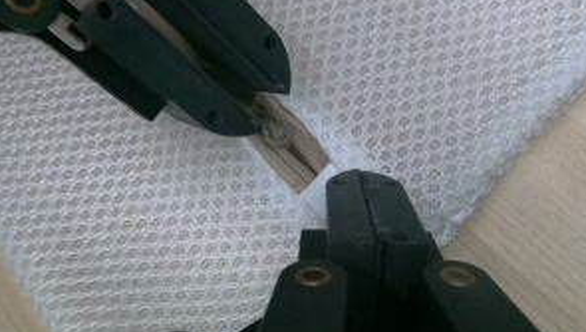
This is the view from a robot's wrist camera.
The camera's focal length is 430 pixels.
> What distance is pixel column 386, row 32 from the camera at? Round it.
12 centimeters
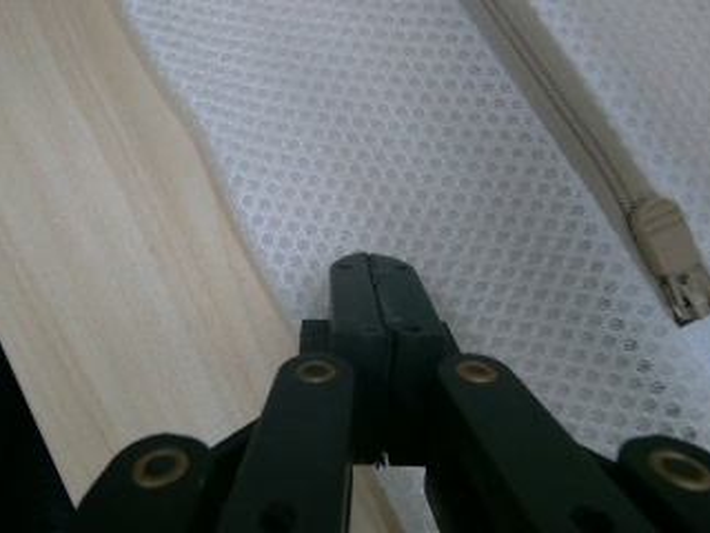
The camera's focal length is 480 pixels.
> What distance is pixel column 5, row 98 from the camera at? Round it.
12 centimeters
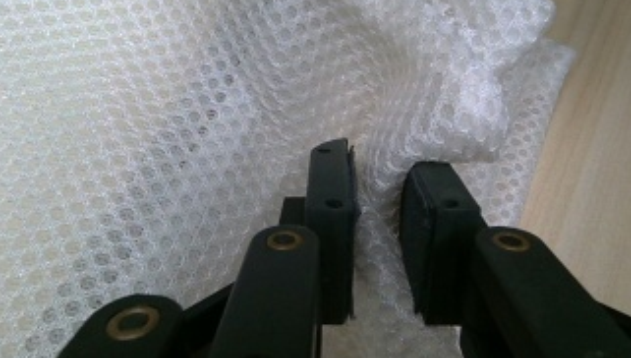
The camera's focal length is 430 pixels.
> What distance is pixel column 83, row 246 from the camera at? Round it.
10 centimeters
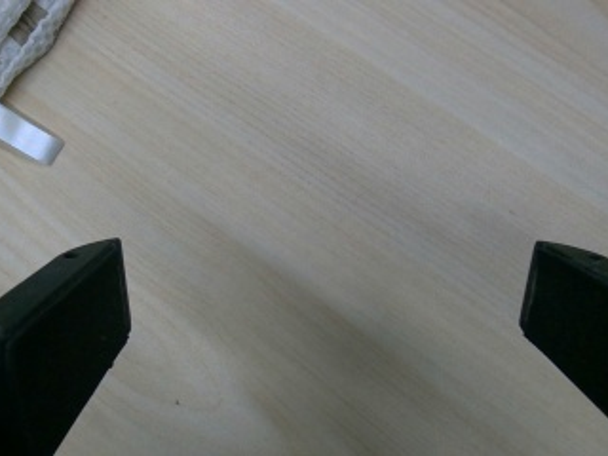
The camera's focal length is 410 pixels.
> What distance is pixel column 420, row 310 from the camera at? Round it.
14 centimeters
